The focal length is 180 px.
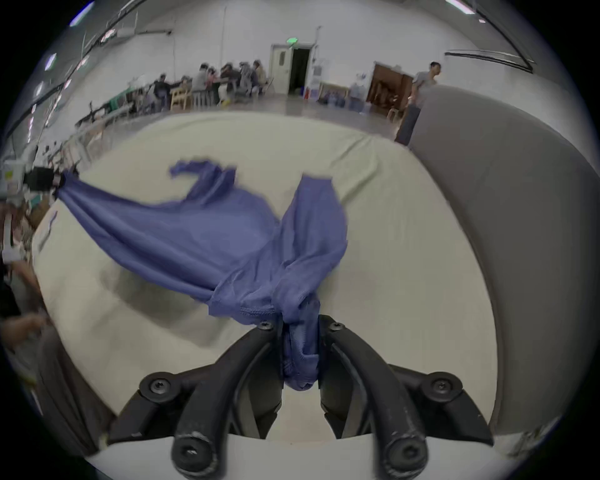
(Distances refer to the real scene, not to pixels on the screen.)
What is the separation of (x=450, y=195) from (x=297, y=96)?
7.070m

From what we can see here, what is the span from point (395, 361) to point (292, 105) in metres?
5.204

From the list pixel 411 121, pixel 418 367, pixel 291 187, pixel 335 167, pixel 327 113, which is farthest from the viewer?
pixel 327 113

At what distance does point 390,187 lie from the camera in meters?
0.520

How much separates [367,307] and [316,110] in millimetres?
4852

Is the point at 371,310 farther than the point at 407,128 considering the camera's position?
No

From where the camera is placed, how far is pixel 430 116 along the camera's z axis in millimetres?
641

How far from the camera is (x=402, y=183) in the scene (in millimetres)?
558

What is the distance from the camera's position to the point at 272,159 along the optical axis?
20.71 inches

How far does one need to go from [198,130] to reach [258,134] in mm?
344

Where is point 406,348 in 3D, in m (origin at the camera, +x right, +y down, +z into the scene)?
(0.171, 0.174, 0.218)

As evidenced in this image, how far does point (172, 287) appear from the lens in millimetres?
213

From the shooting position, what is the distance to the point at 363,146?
75.2 centimetres

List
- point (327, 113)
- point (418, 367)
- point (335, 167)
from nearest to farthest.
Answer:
1. point (418, 367)
2. point (335, 167)
3. point (327, 113)

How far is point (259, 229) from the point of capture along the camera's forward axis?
0.308 meters

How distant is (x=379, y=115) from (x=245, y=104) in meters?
4.923

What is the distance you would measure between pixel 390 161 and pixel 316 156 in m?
0.372

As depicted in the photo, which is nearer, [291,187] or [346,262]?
[346,262]

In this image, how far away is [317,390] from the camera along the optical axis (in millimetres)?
177

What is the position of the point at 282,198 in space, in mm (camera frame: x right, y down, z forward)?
(-40, -98, 404)

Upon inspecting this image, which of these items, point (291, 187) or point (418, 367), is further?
point (291, 187)

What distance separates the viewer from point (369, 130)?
122.98 inches

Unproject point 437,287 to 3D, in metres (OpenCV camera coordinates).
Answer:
(0.295, 0.100, 0.299)
